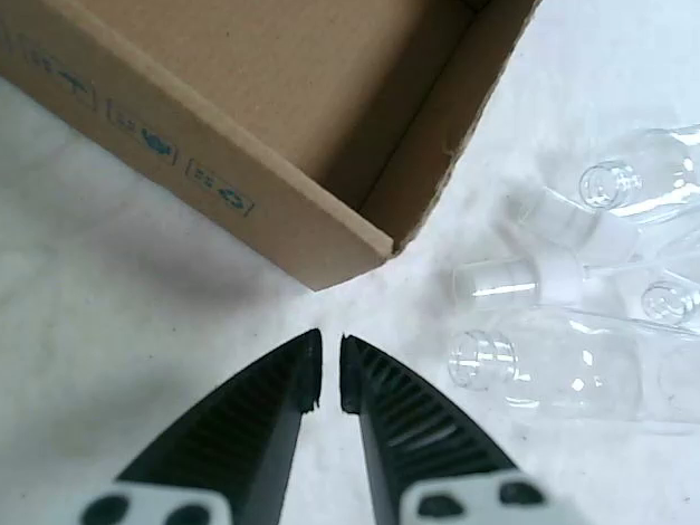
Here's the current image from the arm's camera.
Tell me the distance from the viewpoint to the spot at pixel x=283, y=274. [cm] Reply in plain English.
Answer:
From the viewpoint of this photo, the spot at pixel x=283, y=274 is 18.2 cm away.
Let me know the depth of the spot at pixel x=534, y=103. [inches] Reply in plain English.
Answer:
The z-distance from the camera to the spot at pixel x=534, y=103 is 9.3 in.
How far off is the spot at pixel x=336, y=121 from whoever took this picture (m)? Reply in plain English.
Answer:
In camera coordinates, the spot at pixel x=336, y=121 has a depth of 0.192 m.
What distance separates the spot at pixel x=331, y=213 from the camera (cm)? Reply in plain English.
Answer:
The spot at pixel x=331, y=213 is at a depth of 12.6 cm.
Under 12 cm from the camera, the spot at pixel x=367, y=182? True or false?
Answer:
false
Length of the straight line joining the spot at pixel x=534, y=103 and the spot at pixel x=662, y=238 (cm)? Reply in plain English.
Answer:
A straight line from the spot at pixel x=534, y=103 to the spot at pixel x=662, y=238 would be 9.2 cm long.
